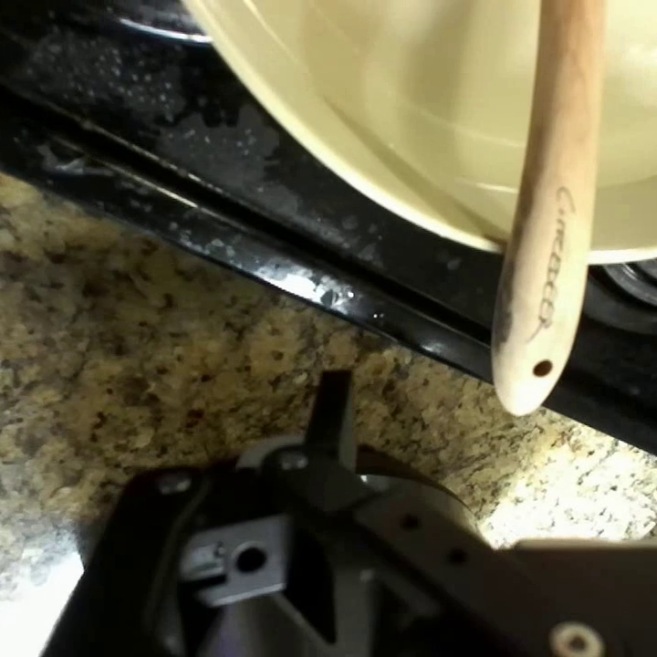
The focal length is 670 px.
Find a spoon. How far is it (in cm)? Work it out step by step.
Location: (557, 201)
Edges: (517, 201), (592, 212)
Apparent span = √((592 - 517)² + (212 - 201)²) = 76 px
True span ≈ 1.9 cm
Distance from the camera = focal length × true span / apparent span = 670 × 1.9 / 76 = 16.8 cm
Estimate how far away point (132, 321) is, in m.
0.29
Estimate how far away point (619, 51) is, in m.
0.22
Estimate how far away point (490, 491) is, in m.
0.45
